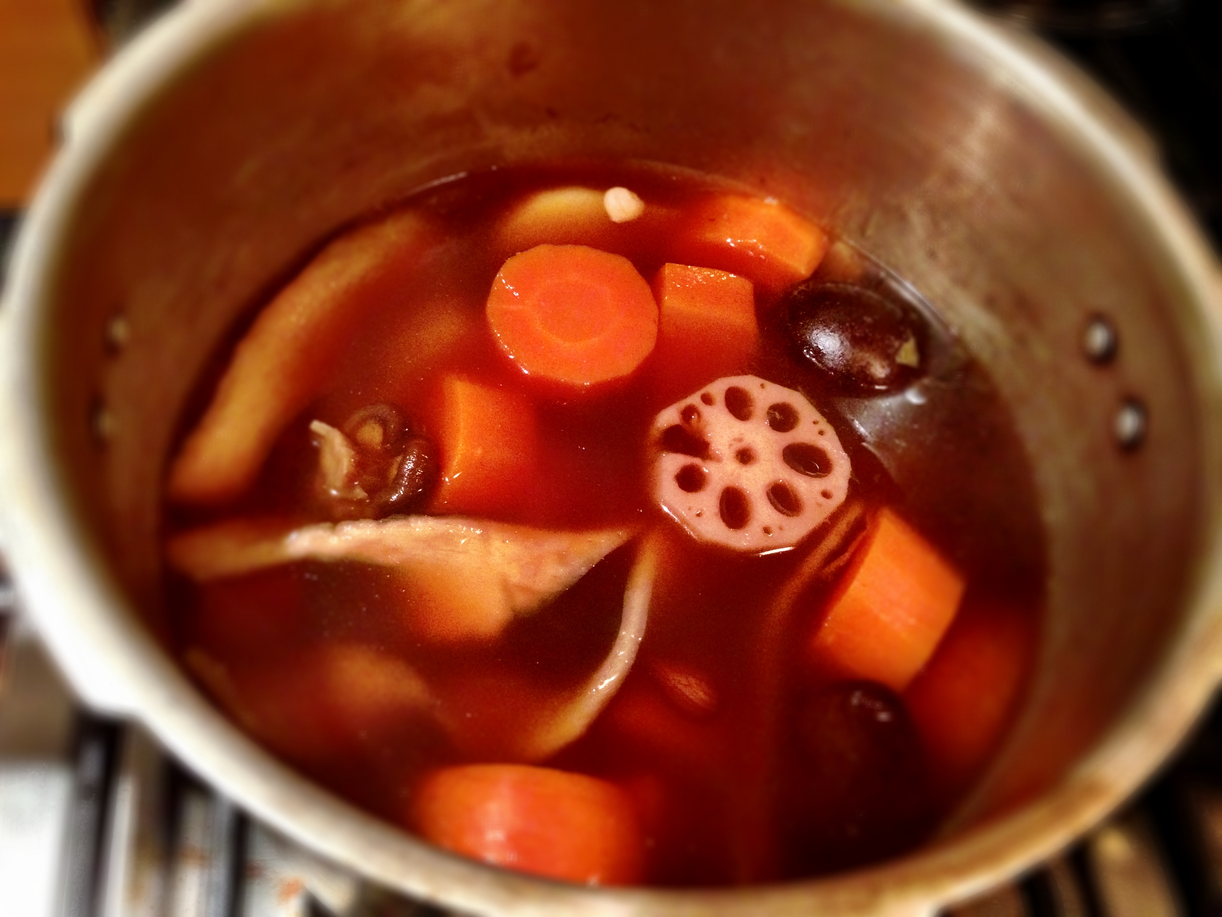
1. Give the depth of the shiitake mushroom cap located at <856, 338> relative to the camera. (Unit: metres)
0.438 metres.
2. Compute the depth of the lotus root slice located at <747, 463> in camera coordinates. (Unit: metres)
0.419 metres.
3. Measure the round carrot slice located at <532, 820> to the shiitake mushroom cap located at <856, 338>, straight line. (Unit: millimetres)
162 millimetres.
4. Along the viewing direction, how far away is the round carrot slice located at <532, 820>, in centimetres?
35.1 centimetres.
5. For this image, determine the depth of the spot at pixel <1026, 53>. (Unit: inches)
15.3 inches.
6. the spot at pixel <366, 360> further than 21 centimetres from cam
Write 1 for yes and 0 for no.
1
